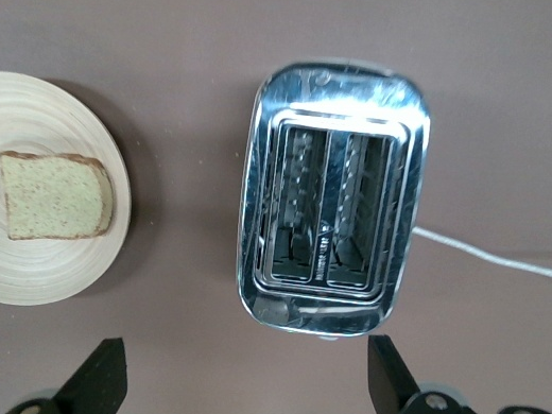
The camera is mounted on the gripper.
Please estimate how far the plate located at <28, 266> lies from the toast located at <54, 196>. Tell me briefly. Looks like 119 millimeters.
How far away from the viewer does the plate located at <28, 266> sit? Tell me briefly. Close to 562 millimeters.
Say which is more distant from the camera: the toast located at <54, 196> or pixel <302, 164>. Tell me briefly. The toast located at <54, 196>, by depth.
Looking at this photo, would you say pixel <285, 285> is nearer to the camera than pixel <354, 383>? yes
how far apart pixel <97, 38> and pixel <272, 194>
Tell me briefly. 336 millimeters
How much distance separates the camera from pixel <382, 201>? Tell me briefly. 369 millimeters from the camera.
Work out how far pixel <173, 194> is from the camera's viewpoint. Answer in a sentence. I'd say 554 millimeters.
